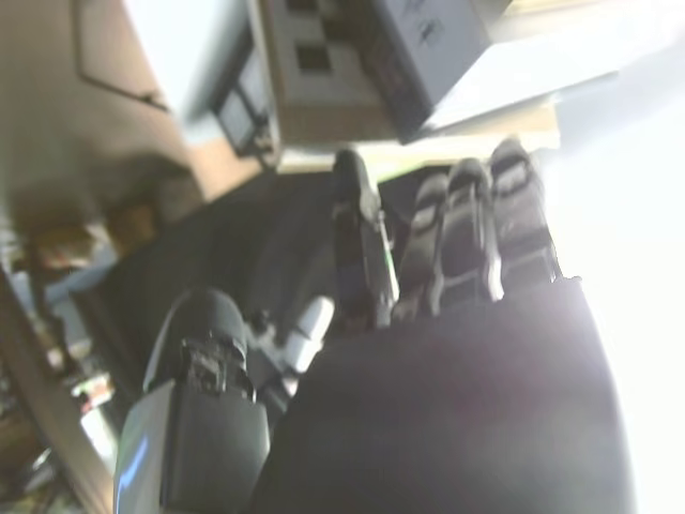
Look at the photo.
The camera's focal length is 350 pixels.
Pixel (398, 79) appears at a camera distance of 13.9 cm.
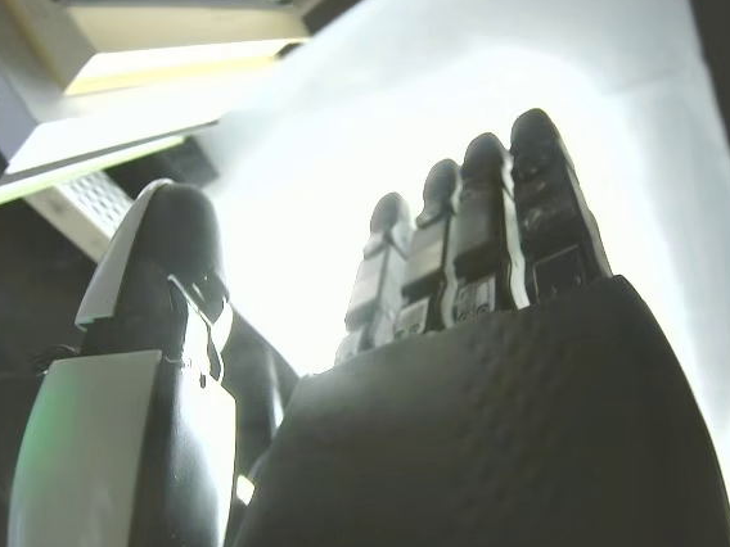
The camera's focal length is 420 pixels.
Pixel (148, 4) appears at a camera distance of 19.7 cm.
